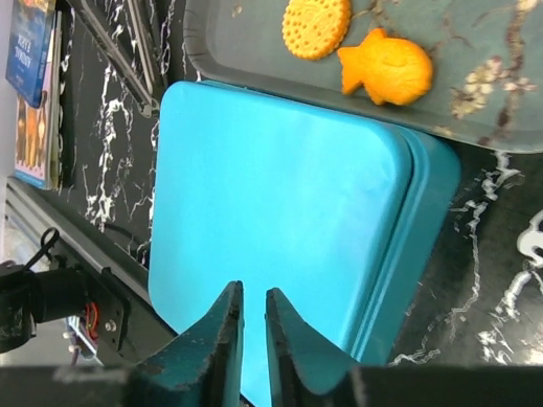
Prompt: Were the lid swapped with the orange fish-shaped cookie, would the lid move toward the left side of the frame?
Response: no

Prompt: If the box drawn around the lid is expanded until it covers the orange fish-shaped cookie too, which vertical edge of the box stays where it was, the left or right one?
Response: left

